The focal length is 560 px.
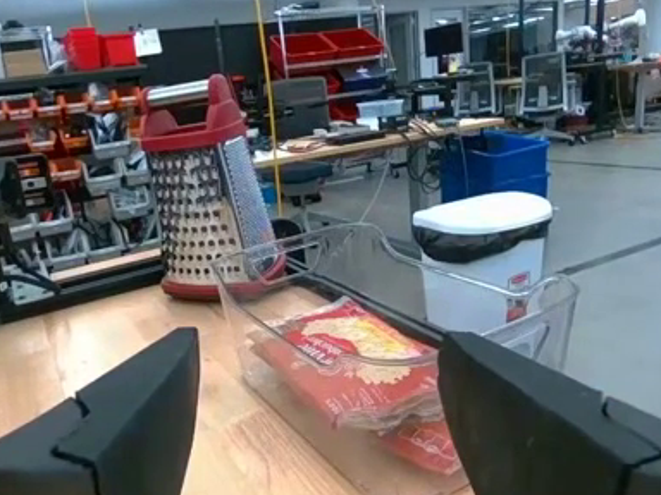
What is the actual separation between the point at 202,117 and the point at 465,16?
558.7 centimetres

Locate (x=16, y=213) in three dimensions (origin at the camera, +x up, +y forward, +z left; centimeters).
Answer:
(3.2, 49.7, 29.9)

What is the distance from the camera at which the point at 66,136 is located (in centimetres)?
209.8

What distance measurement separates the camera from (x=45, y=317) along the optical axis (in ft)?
2.179

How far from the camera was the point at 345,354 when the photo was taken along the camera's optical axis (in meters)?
0.414

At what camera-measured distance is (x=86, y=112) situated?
2.088 meters

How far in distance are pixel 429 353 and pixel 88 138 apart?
2057mm

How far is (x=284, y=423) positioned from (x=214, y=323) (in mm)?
216

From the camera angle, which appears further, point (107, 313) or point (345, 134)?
point (345, 134)

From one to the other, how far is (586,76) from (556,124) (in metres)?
0.538

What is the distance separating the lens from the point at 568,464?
0.071 m

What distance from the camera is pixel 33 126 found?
204.8cm

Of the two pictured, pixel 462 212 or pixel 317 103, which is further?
pixel 317 103

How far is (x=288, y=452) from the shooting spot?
0.387m

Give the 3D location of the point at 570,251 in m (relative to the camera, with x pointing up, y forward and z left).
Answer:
(-0.026, 3.220, -1.296)

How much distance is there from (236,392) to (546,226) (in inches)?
64.17

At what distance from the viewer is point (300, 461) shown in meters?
0.378

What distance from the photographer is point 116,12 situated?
4691 millimetres

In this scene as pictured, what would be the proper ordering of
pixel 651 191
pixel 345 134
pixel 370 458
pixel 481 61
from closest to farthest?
pixel 370 458 → pixel 345 134 → pixel 651 191 → pixel 481 61

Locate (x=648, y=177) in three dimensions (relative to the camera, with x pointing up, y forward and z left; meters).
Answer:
(0.541, 4.652, -2.446)

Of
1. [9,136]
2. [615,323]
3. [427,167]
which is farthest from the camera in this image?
[427,167]

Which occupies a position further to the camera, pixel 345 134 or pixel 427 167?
pixel 427 167

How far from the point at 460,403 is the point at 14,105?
2353 mm
